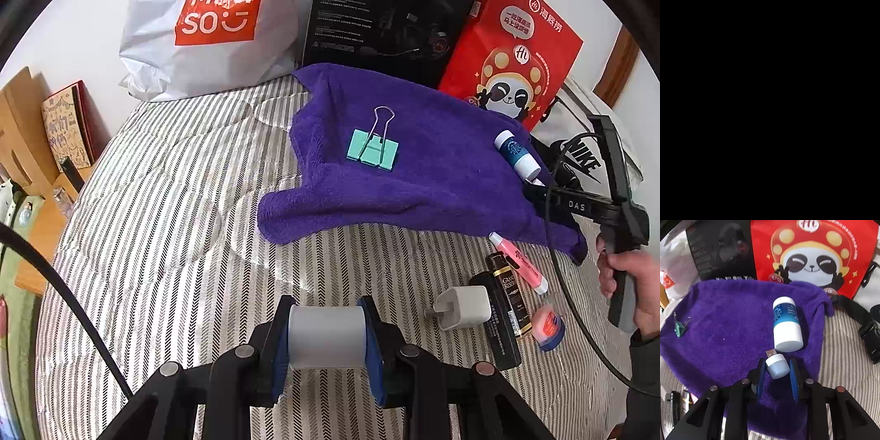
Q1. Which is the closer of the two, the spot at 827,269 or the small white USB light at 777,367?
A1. the small white USB light at 777,367

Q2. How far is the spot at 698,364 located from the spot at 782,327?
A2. 14 cm

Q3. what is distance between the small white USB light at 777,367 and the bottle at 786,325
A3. 5 cm

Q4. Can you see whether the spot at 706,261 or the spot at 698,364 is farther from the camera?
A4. the spot at 706,261

